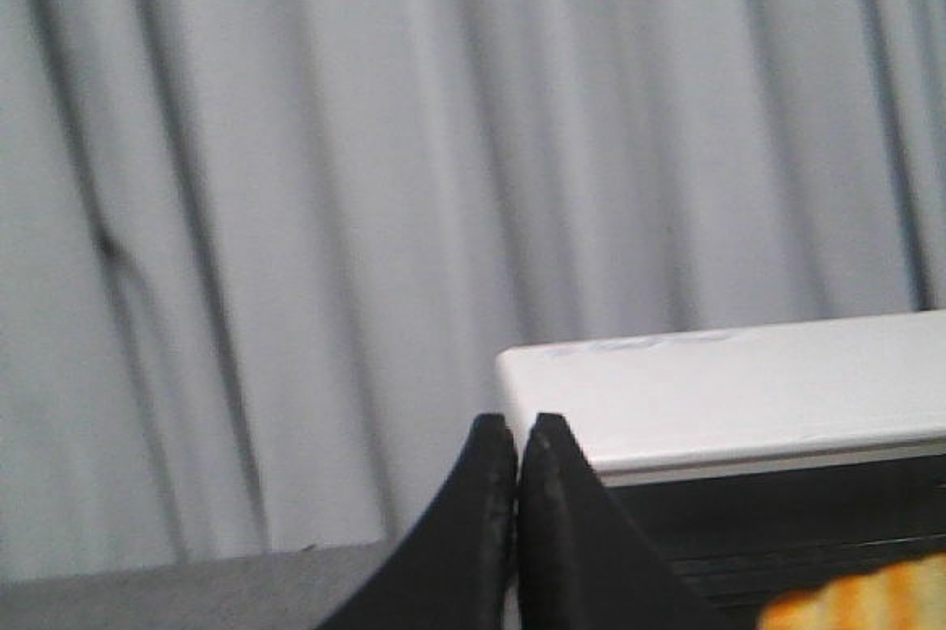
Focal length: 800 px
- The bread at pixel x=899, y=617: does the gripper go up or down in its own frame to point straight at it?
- down
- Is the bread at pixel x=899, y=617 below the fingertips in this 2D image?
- yes
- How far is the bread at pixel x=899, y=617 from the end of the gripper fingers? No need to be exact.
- 36 centimeters
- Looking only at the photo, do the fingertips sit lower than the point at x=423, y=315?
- yes
